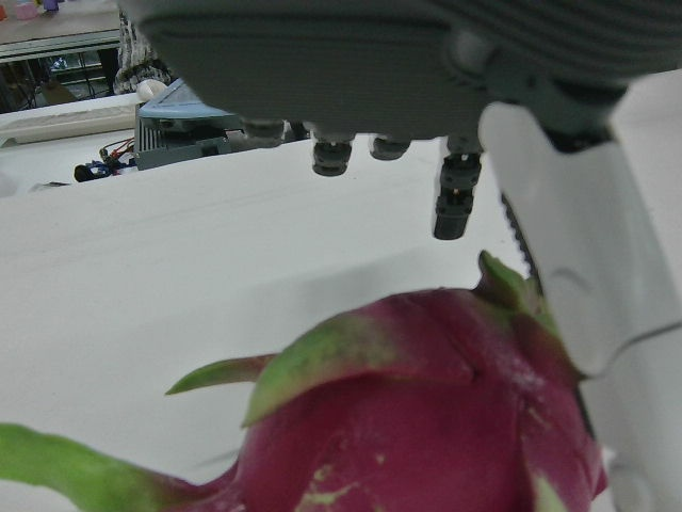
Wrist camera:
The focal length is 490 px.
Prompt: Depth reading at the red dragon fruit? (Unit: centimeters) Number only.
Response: 11.3

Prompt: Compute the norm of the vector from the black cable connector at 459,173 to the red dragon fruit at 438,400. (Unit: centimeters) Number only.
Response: 9.2

